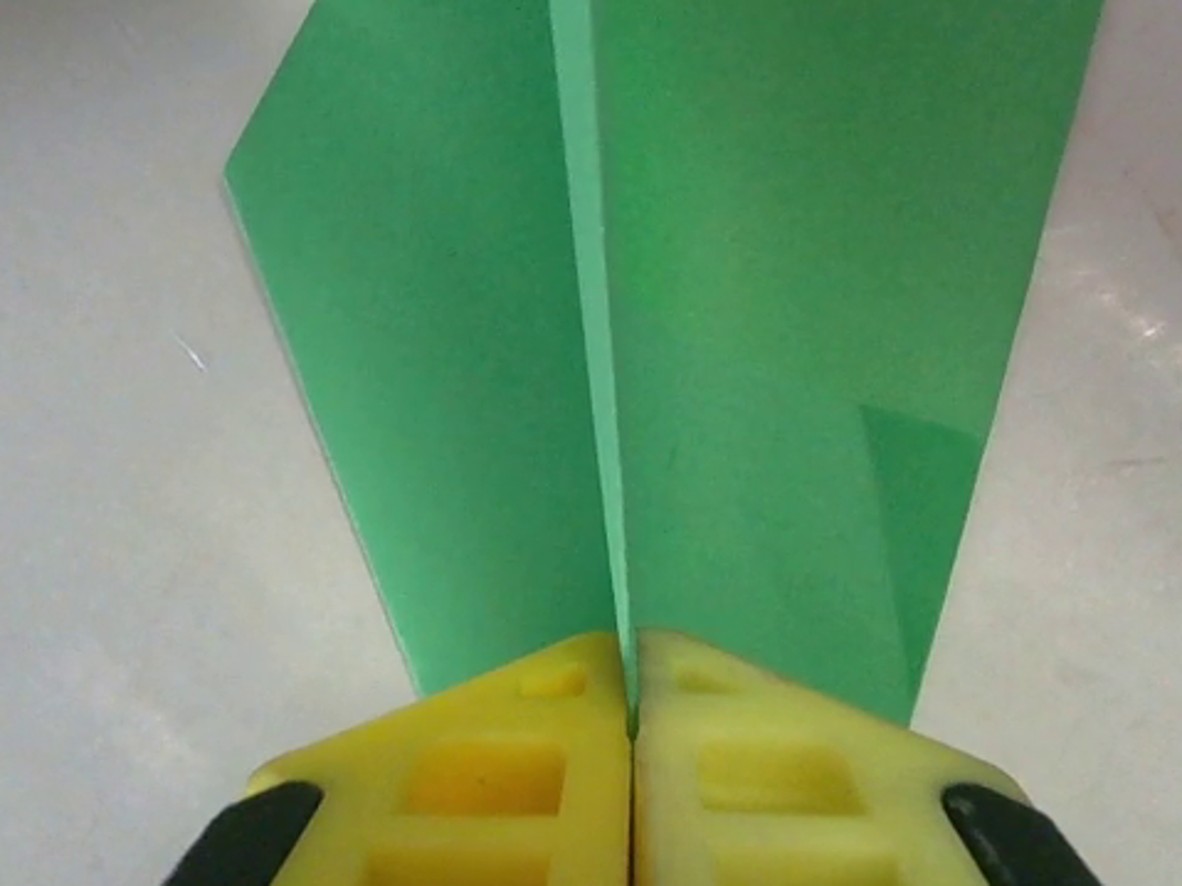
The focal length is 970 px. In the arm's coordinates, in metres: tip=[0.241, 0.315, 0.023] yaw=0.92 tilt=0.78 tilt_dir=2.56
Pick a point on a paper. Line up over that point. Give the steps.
Paper: pixel (699, 188)
Where the gripper would land: (639, 678)
Offset right in the image ≈ 0.008 m
Offset up in the image ≈ 0.056 m
Image right, in the arm's axes = (cos(yaw), sin(yaw)) = (cos(0.92), sin(0.92)) = (0.606, 0.796)
Image up, in the arm's axes = (-sin(yaw), cos(yaw)) = (-0.796, 0.606)
Move = offset right × image right + offset up × image up = 0.008 × (0.606, 0.796) + 0.056 × (-0.796, 0.606) = (-0.040, 0.040) m
New position = tip + move = (0.241, 0.315) + (-0.040, 0.040) = (0.201, 0.355) m
Distance to move = √((-0.040)² + 0.040²) = 0.057 m
Lined up before the move (within 0.02 m)? 0.057 ≥ 0.02, so no
